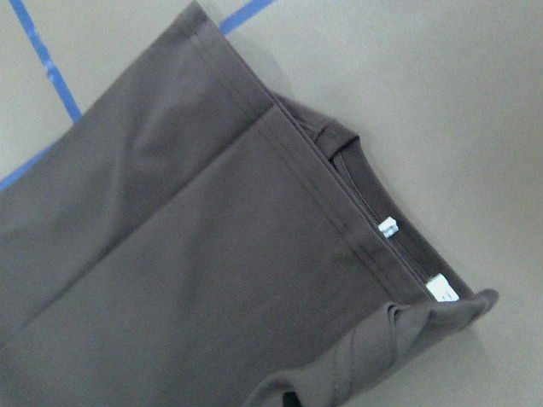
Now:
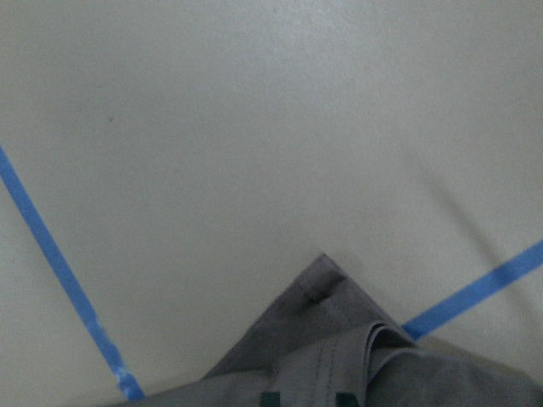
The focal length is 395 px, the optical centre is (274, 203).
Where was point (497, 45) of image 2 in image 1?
out of view
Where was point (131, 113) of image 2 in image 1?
out of view
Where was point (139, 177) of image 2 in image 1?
out of view
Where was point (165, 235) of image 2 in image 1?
out of view
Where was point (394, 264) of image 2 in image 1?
out of view
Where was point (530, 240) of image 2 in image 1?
out of view
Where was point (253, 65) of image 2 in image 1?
out of view
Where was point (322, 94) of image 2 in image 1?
out of view
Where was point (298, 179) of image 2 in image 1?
out of view
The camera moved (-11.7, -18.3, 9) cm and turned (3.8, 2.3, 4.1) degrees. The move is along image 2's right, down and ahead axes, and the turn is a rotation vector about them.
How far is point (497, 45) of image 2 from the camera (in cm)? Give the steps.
Same point in image 1: out of view, so can't triangulate
Estimated depth ≈ 20.3 cm
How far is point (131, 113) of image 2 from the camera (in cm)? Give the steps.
Same point in image 1: out of view, so can't triangulate
Estimated depth ≈ 23.4 cm
